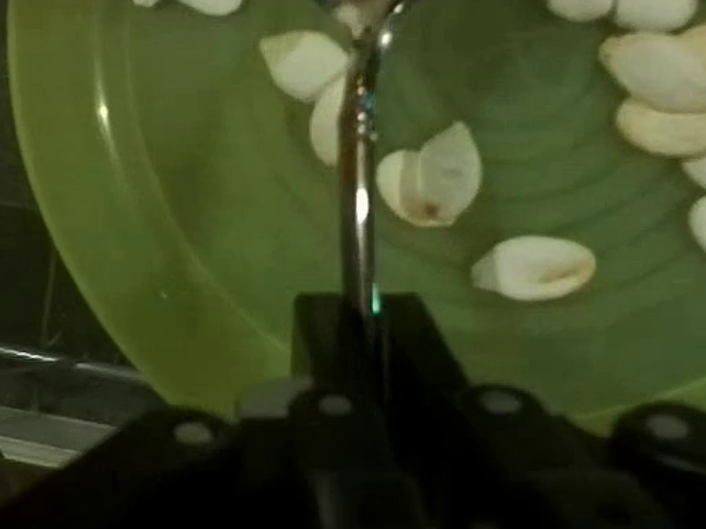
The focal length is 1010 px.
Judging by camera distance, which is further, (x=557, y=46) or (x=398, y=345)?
(x=557, y=46)

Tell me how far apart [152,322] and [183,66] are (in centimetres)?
5.2

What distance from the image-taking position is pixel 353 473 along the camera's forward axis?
109 mm

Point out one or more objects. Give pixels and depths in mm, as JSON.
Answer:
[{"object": "green plate", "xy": [188, 199], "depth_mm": 209}, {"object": "silvery spoon", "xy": [355, 169], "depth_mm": 169}]

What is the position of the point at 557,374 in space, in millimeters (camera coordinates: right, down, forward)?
(40, 22, 215)

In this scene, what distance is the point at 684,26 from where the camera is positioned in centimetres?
19.6

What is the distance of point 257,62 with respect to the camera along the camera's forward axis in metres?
0.202

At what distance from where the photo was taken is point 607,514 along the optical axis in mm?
104

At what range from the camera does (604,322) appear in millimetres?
212

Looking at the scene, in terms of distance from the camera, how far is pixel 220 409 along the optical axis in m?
0.200

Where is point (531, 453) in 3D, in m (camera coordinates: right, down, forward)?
(0.020, 0.022, 0.121)

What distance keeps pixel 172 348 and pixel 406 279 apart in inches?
1.96

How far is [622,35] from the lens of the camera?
19.7cm

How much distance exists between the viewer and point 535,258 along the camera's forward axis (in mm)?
206

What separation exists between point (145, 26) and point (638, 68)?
0.308 ft

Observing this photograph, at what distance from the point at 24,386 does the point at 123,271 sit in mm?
880

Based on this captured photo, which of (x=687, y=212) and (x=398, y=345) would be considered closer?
(x=398, y=345)

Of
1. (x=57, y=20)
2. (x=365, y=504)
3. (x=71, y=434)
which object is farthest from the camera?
(x=71, y=434)
